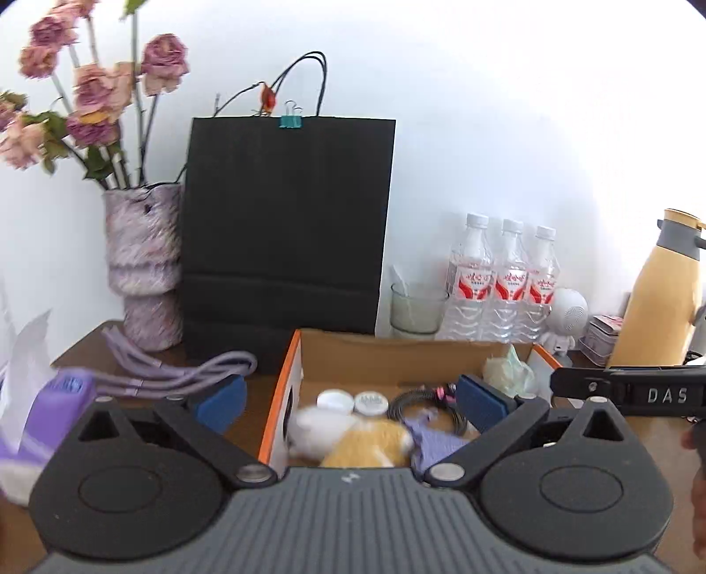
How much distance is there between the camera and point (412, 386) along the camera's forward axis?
41.6cm

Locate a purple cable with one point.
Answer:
(176,371)

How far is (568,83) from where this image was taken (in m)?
0.390

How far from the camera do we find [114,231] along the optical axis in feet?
1.148

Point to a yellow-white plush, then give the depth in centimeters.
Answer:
(366,437), 24.2 centimeters

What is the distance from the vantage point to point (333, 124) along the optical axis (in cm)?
33.7

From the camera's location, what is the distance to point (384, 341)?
0.398m

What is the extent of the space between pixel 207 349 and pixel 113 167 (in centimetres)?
28.2

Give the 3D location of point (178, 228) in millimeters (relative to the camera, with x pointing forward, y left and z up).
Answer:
(405, 239, 92)

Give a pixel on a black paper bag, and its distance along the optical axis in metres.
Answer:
(287, 234), 0.373 metres

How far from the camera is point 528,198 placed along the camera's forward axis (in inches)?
18.24

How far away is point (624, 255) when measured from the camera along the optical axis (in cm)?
49.6

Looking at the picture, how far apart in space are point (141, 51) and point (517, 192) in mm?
681

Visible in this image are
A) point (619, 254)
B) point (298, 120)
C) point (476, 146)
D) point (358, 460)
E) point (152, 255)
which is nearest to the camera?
point (358, 460)

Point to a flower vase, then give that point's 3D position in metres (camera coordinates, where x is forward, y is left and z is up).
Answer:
(143, 270), at (0.376, 0.277, 0.035)

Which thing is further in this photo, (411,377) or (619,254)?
(619,254)

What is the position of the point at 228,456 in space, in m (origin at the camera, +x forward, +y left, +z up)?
(0.064, 0.027, -0.036)

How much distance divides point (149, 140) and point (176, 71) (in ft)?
0.679

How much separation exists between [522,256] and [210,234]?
44.3 centimetres

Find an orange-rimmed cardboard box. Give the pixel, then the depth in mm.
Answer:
(282, 389), 278 mm

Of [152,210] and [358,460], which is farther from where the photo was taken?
[152,210]

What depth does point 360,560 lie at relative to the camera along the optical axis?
0.123ft
